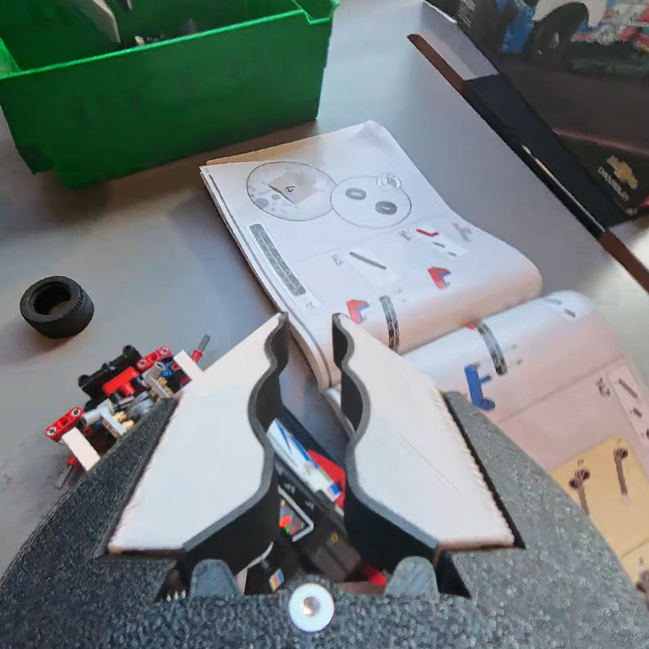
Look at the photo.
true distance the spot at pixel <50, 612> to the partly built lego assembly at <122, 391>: 21.7 cm
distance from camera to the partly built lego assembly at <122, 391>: 24.6 cm
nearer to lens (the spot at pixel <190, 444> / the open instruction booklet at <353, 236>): the spot at pixel <190, 444>
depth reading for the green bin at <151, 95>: 34.1 cm
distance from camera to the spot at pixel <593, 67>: 40.4 cm
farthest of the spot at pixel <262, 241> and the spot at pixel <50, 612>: the spot at pixel <262, 241>
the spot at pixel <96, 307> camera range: 30.6 cm
